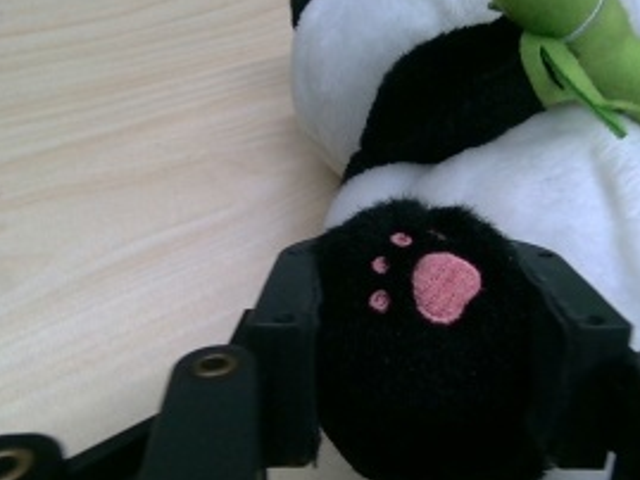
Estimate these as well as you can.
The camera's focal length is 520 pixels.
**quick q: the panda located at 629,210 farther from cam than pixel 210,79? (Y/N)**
N

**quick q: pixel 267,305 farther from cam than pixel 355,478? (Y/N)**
N

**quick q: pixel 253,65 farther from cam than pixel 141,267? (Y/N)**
Y

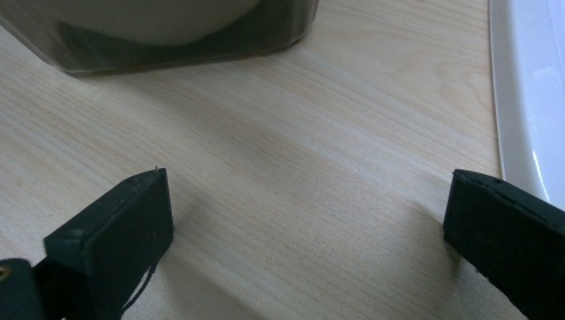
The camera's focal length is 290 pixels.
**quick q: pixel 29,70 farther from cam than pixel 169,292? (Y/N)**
Y

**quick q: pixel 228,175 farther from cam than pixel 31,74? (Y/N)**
N

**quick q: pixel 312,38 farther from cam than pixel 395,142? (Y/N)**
Y

